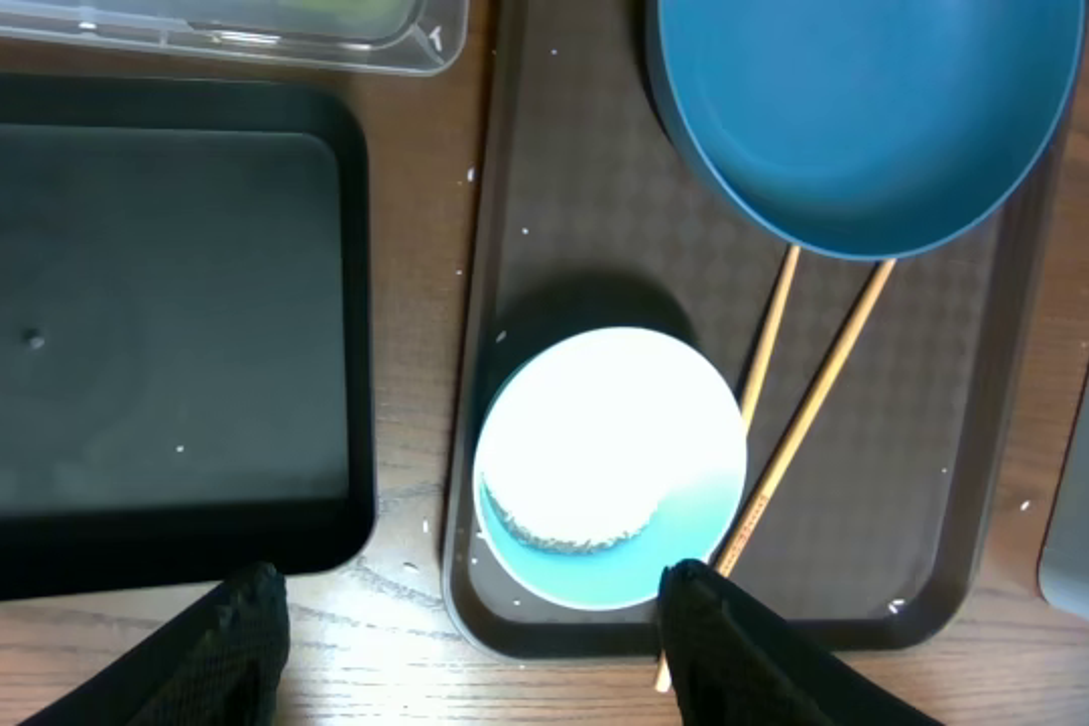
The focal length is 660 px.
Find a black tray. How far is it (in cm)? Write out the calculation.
Pixel: (93, 232)
Edge pixels: (96, 79), (96, 589)
Size in the image = 589 - 79 = 510 px
Real size ≈ 19.7 cm
Depth = focal length · real size / size in the image = 660 · 19.7 / 510 = 25.5 cm
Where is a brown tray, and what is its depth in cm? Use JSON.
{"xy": [614, 245], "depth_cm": 30.5}
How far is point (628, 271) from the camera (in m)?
0.31
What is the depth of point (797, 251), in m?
0.32
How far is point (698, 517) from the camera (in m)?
0.29
